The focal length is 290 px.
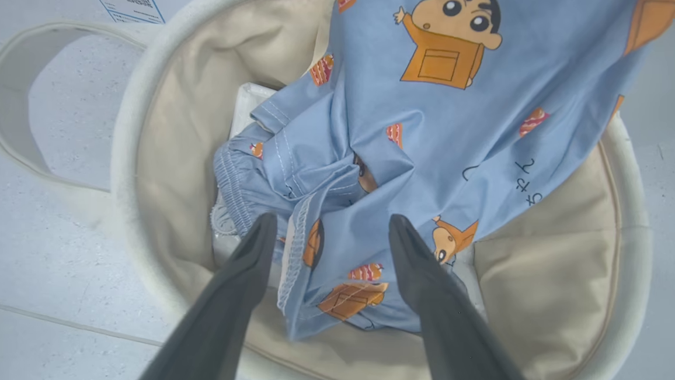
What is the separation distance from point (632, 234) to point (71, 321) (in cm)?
48.7

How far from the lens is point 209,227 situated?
23.5cm

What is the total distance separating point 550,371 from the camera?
0.155m

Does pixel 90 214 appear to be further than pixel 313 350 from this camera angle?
Yes

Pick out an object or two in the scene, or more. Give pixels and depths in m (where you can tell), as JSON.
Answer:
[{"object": "white folded sheet", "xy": [246, 103]}, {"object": "basket", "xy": [125, 161], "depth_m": 0.158}, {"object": "crumpled clothes", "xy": [438, 133]}]

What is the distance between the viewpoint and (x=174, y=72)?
0.177 meters

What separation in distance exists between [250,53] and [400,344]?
24.0cm

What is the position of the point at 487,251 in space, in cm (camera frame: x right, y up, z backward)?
(12.9, -5.3, -24.1)

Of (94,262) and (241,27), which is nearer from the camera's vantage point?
(241,27)

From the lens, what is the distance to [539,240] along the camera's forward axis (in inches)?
7.99

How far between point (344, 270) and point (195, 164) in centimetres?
14.0

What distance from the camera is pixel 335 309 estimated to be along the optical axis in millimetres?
196

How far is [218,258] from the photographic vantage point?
0.234 m

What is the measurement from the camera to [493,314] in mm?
214

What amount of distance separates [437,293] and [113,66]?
459 millimetres

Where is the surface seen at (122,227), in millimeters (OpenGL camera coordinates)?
(-113, -20, -151)

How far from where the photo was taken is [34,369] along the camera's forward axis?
27.8 cm
